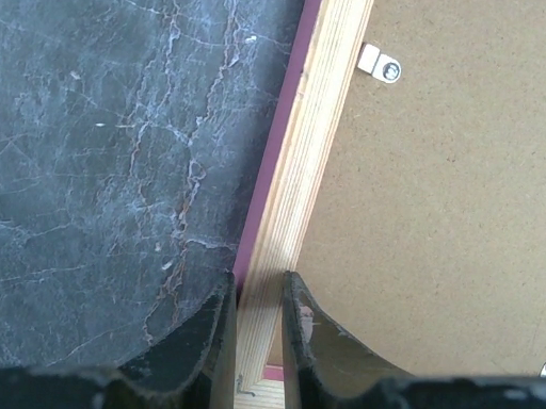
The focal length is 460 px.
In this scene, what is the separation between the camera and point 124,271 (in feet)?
0.506

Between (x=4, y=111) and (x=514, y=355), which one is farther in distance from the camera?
(x=514, y=355)

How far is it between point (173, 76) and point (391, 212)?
0.086 meters

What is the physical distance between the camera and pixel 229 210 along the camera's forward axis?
15.9 cm

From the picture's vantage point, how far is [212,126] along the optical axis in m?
0.151

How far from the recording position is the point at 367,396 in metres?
0.037

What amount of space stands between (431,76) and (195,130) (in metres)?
0.079

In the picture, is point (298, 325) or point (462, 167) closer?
point (298, 325)

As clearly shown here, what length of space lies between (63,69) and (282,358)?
119 millimetres

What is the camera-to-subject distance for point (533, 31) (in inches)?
6.22

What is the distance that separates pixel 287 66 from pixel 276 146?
29mm

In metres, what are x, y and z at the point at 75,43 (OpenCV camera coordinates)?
(-0.059, -0.048, 0.137)

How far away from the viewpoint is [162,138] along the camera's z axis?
5.84 inches

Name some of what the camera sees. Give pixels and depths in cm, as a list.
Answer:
- wood rail (307, 149): 14.0 cm

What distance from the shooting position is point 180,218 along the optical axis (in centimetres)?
15.5

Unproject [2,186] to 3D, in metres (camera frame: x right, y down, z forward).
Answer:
(-0.083, -0.005, 0.140)

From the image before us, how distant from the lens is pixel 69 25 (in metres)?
0.136

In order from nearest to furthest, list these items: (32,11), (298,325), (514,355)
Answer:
(298,325) → (32,11) → (514,355)
